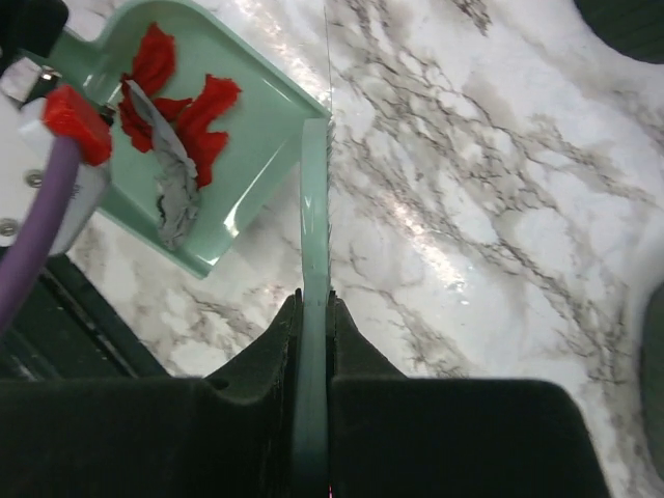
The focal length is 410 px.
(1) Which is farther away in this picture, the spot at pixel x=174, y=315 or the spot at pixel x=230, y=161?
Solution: The spot at pixel x=174, y=315.
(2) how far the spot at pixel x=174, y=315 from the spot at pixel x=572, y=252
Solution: About 34.4 centimeters.
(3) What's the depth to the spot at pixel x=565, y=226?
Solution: About 34.0 centimeters.
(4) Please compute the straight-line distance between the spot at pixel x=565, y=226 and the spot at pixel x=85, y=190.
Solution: About 34.6 centimeters.
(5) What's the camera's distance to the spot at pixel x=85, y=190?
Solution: About 12.7 centimeters.
